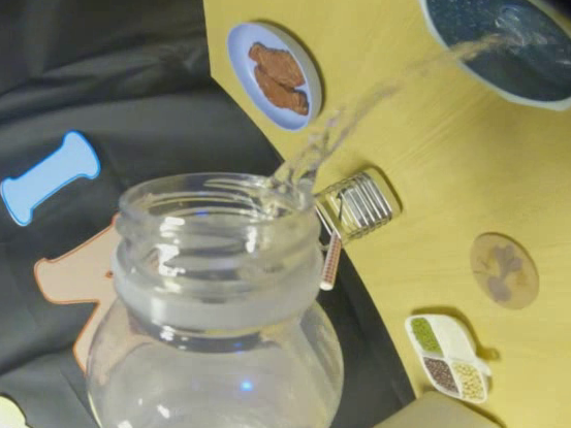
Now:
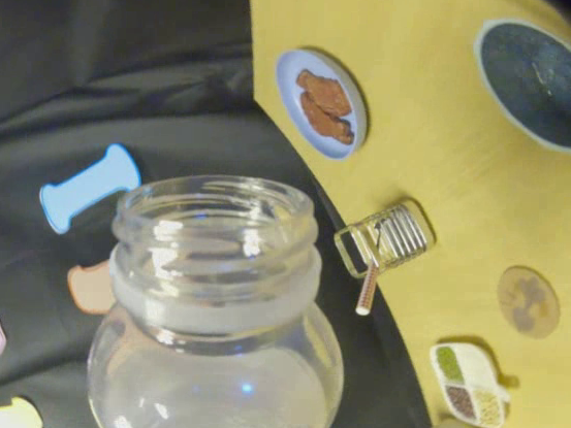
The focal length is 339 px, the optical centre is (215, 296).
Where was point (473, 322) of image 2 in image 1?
[447, 292]
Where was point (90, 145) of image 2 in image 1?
[48, 135]
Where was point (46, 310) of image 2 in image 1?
[16, 305]
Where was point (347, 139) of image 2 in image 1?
[303, 110]
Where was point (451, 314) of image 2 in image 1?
[423, 284]
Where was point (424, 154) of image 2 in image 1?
[383, 120]
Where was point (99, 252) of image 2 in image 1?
[63, 242]
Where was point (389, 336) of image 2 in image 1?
[364, 308]
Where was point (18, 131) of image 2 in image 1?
out of view
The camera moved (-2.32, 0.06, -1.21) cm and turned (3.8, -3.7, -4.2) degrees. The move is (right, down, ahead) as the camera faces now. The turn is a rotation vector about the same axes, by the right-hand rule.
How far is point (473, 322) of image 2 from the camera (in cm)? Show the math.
Same point in image 1: (447, 292)
Lens distortion: too large to triangulate
Estimated depth ≈ 35.7 cm
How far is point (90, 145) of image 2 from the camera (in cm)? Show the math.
Same point in image 1: (48, 135)
Lens distortion: too large to triangulate
Estimated depth ≈ 81.3 cm
